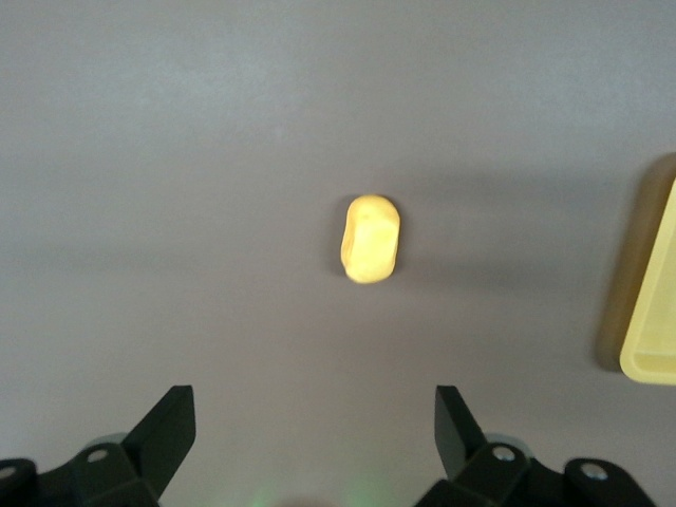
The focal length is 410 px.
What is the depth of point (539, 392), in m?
0.49
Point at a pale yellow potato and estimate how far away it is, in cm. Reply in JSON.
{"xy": [372, 224], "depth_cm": 39.0}
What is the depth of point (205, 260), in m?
0.46
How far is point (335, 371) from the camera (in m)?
0.50
